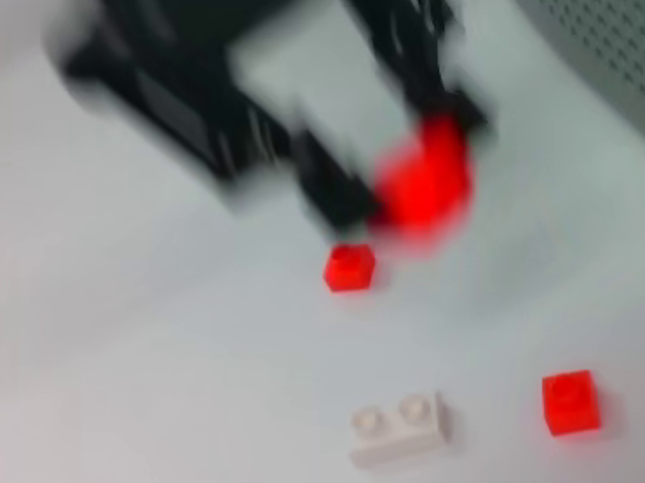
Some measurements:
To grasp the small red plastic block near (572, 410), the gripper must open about 1.6 cm.
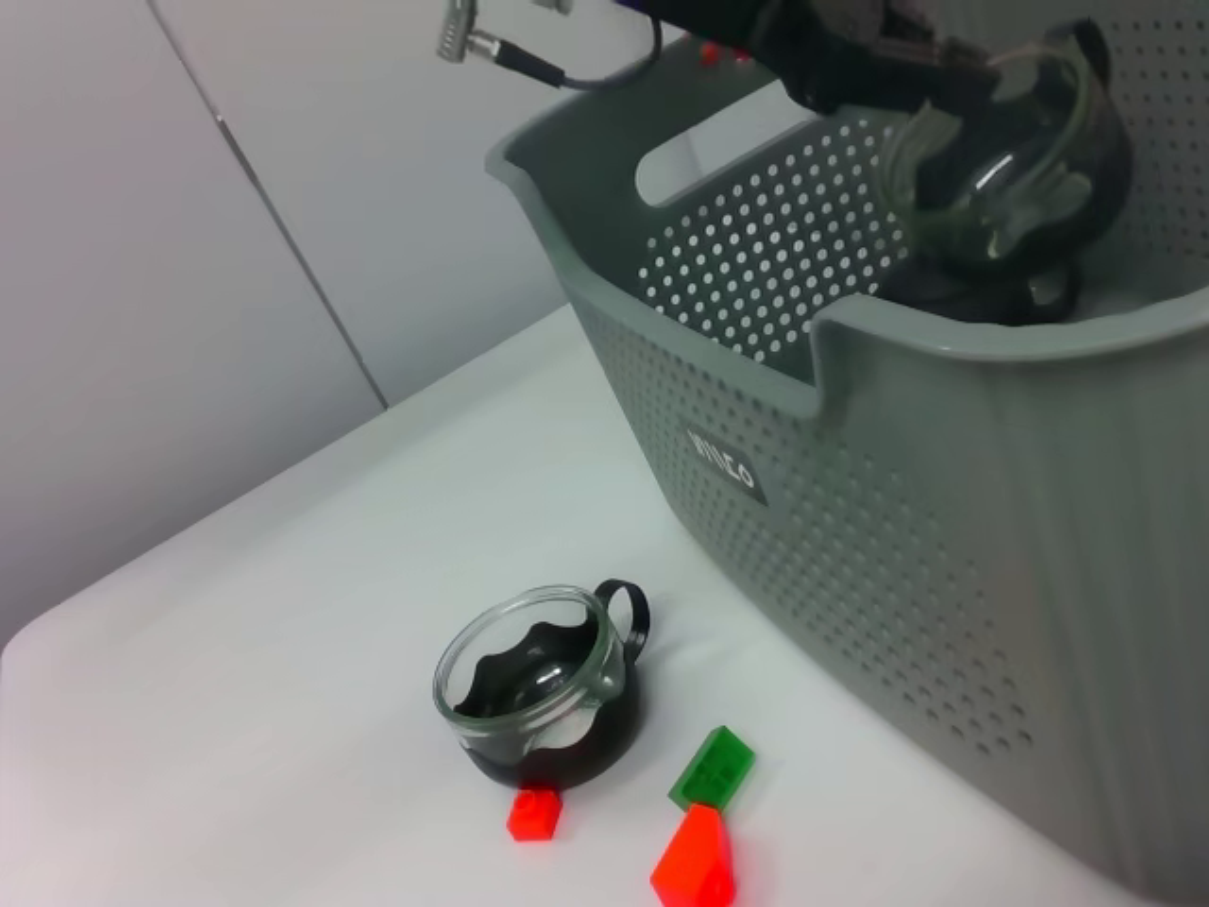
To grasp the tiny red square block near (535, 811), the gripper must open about 1.7 cm.
